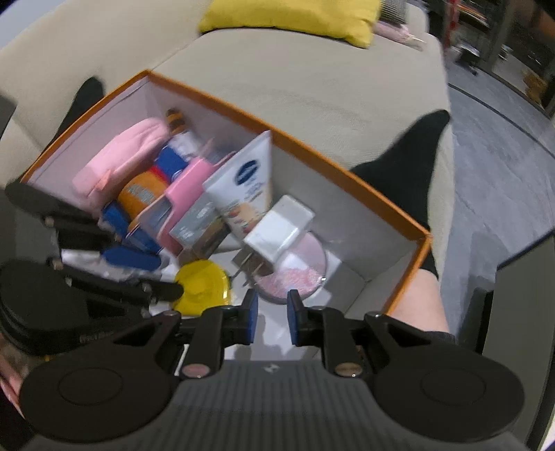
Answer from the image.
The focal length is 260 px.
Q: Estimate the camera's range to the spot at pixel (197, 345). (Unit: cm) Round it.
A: approx. 7 cm
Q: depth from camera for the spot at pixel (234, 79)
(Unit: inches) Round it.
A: approx. 14 in
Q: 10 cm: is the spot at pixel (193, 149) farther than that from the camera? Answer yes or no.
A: yes
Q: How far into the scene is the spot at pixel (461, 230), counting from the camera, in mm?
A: approx. 677 mm
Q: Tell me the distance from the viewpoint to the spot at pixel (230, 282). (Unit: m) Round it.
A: approx. 0.23 m
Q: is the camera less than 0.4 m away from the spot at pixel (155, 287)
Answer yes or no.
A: yes
